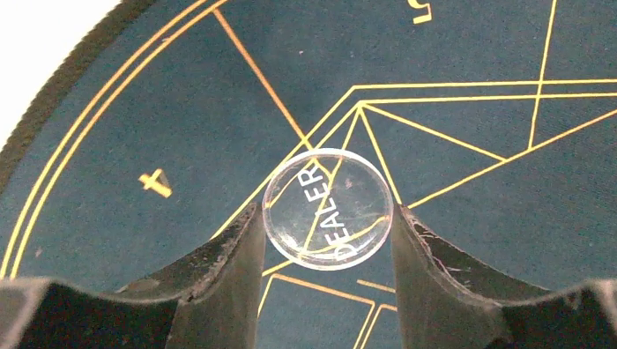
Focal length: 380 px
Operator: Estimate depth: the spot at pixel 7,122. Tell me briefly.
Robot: The camera is separated from the spot at pixel 7,122 by 177 mm.
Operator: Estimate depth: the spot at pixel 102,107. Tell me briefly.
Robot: The camera is separated from the spot at pixel 102,107 by 176 mm.
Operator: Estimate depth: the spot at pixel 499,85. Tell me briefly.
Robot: The camera is separated from the spot at pixel 499,85 by 181 mm.
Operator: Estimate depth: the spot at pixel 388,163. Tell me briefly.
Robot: The camera is separated from the spot at pixel 388,163 by 189 mm.
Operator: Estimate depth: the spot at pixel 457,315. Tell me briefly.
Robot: The camera is separated from the spot at pixel 457,315 by 66 mm.
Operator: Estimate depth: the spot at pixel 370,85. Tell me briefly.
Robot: The camera is separated from the spot at pixel 370,85 by 178 mm.
